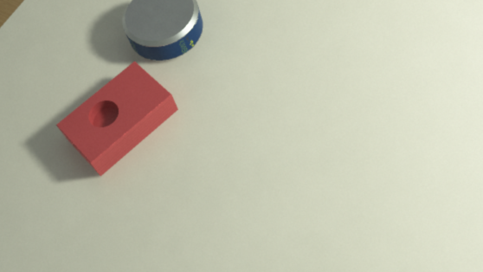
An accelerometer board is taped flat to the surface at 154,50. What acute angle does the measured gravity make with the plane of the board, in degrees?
1°.
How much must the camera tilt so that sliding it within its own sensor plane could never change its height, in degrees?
30°.
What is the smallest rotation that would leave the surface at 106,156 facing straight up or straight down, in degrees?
89°.
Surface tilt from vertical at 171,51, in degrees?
0°.
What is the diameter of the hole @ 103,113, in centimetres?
3.1cm.
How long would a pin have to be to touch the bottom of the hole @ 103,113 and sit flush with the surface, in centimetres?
1.4cm.
